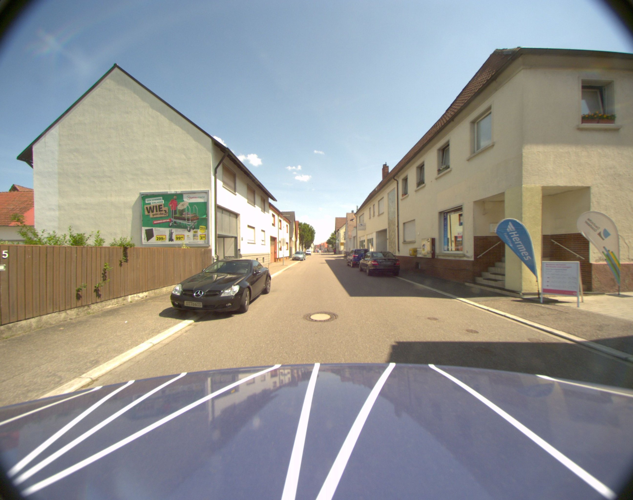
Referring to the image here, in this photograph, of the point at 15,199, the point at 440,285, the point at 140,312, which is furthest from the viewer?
the point at 15,199

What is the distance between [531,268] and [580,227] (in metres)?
2.03

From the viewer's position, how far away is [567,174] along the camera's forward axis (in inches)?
254

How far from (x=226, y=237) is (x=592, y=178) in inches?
669

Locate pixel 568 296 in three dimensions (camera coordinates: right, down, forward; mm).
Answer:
(6154, 1069, 5446)

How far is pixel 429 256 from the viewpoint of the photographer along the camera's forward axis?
11.3 m

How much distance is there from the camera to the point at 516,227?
241 inches

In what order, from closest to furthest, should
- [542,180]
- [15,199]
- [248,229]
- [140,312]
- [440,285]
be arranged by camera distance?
[140,312]
[542,180]
[440,285]
[248,229]
[15,199]

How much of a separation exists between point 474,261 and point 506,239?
8.39 ft

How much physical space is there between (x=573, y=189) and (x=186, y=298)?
10.9m

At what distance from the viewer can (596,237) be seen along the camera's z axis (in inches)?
246

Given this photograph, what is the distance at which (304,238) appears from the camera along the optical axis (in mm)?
48492

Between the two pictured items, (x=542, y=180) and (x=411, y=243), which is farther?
(x=411, y=243)

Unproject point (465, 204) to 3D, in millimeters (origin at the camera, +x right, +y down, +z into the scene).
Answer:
(5954, -1921, 8983)

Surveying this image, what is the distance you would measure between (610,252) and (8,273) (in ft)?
45.1

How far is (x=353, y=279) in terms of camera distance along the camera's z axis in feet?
39.8

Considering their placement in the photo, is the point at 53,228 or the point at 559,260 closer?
the point at 559,260

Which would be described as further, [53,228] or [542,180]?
[53,228]

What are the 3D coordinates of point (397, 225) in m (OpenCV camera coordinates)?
(5.98, -1.99, 16.67)

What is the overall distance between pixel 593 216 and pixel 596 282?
1.95 metres

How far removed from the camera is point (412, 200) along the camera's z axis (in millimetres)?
14031

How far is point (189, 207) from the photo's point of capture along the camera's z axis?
37.0 ft

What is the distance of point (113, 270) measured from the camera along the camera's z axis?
5.86 meters
